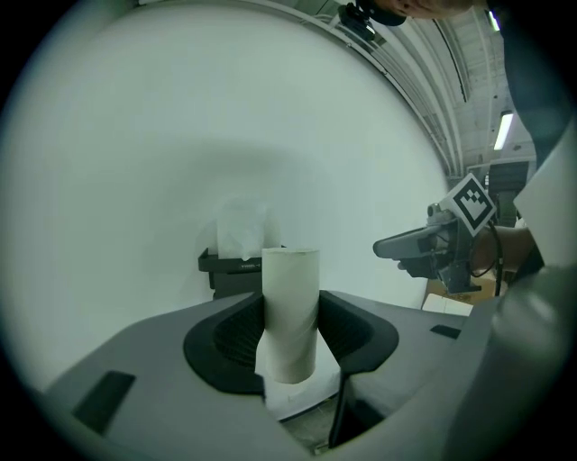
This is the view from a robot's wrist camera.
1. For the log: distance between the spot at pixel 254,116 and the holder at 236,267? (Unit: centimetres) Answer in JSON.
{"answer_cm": 37.7}
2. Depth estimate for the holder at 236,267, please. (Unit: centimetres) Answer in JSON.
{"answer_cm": 21.0}
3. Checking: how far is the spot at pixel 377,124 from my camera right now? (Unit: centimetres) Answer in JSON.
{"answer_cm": 53.4}
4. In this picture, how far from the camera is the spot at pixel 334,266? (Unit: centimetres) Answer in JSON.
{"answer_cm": 42.2}
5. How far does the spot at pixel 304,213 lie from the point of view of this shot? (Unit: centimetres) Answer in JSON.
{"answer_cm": 36.9}
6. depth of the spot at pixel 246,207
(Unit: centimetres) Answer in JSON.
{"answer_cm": 30.2}
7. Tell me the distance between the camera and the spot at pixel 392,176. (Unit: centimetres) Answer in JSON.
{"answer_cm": 57.6}
